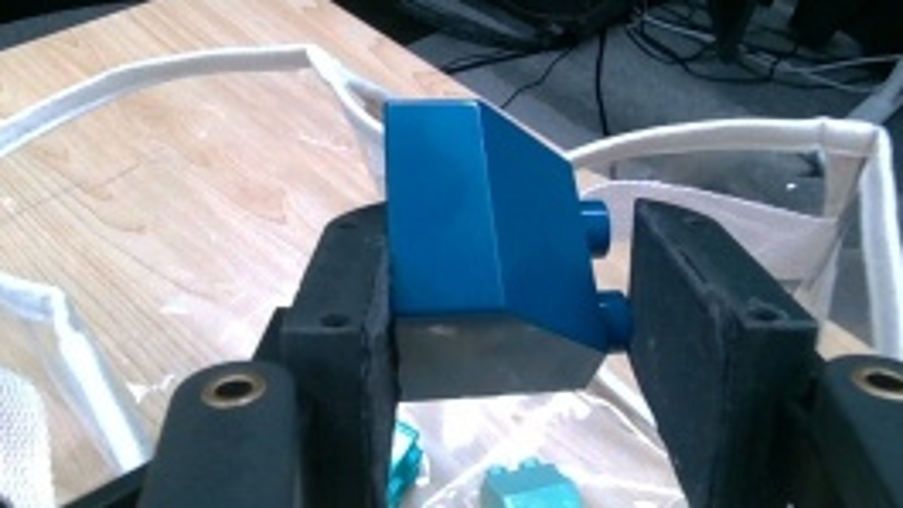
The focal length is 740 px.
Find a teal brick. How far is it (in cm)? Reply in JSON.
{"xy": [529, 502], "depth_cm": 29.2}
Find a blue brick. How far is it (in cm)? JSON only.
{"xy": [485, 236], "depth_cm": 9.2}
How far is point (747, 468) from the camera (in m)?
0.08
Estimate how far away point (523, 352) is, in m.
0.10
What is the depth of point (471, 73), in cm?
172.4
